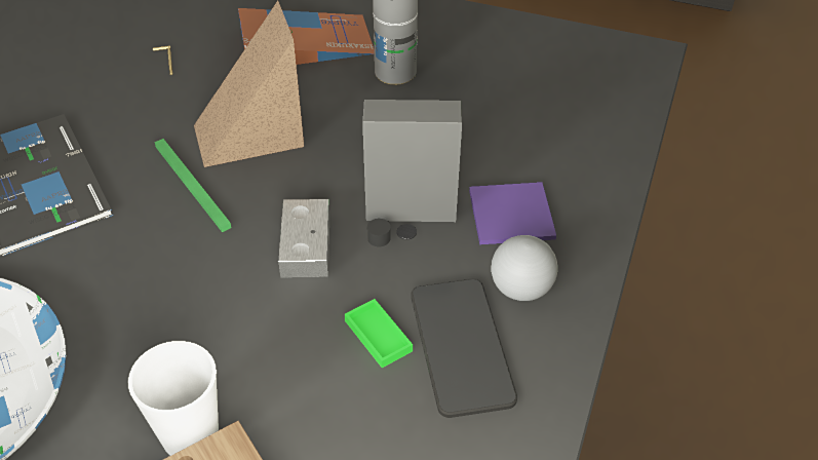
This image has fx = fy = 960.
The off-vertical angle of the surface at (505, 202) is 90°.
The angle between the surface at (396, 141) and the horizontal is 90°.
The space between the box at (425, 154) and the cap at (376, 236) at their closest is 0.013 metres.
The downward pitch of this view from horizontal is 47°.
